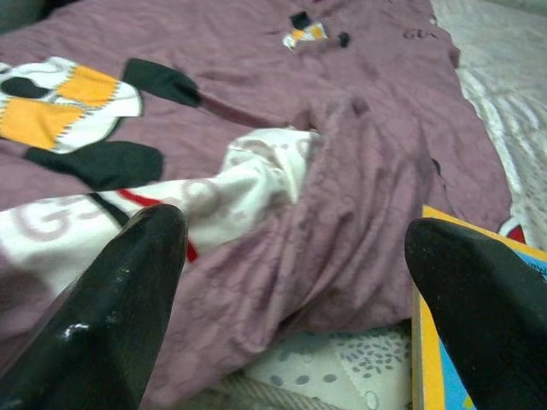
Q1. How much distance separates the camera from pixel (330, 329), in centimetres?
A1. around 20.9 centimetres

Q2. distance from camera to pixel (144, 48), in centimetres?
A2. around 45.8 centimetres

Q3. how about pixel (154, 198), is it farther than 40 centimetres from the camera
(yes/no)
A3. no

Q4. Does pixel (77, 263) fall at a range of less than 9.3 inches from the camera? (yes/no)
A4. yes

